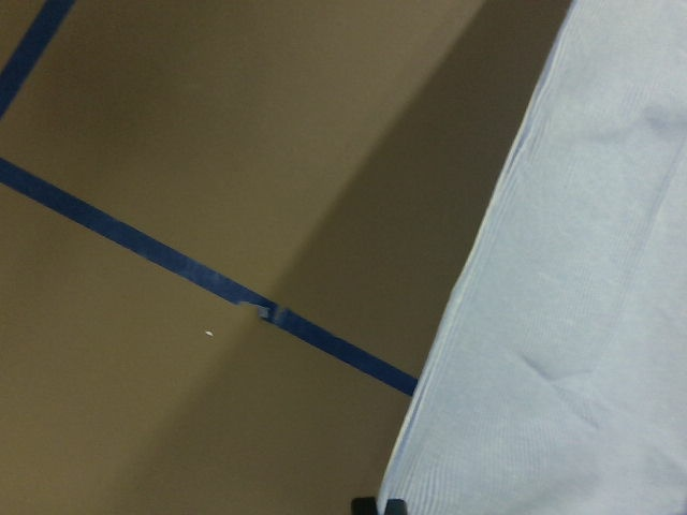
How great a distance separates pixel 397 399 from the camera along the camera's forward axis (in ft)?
0.90

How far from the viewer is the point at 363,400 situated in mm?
270

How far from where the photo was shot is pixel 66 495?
0.24 m

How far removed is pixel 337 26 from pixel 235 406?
20.2 cm

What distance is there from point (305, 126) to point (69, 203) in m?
0.12

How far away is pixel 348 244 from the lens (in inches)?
10.44

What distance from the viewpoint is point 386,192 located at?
26.9 cm

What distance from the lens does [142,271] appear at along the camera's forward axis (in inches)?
9.45

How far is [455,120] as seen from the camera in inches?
10.82

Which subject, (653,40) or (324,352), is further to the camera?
(653,40)

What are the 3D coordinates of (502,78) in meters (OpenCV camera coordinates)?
(0.089, -0.101, 0.278)

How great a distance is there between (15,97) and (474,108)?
0.23m

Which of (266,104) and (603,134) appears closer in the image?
(266,104)

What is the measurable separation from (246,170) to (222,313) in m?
0.07

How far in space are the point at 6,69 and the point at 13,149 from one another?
36 mm

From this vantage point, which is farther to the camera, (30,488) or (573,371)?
(573,371)

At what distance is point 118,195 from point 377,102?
13.8cm

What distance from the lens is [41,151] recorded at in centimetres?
22.6

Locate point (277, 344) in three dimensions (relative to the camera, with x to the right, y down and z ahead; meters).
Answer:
(-0.034, 0.044, 0.258)

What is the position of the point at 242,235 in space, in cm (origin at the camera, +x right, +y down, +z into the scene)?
(-5.1, -1.3, 25.2)

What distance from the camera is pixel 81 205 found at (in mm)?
232
